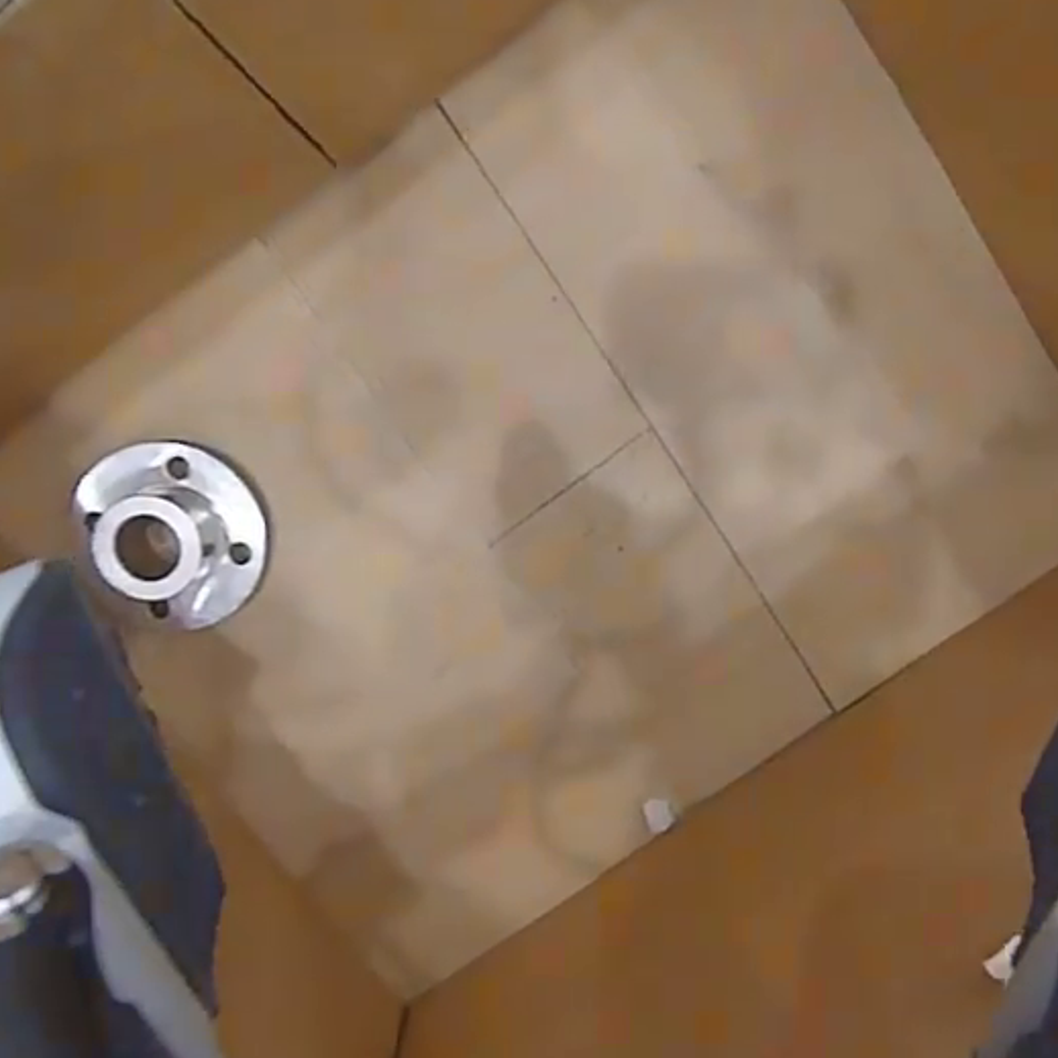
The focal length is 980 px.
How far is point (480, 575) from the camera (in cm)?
30.4
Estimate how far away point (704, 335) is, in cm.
29.1
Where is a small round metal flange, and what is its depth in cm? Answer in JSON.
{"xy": [172, 522], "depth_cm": 28.4}
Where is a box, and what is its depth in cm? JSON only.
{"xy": [753, 149], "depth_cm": 28.0}
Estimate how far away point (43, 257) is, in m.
0.200
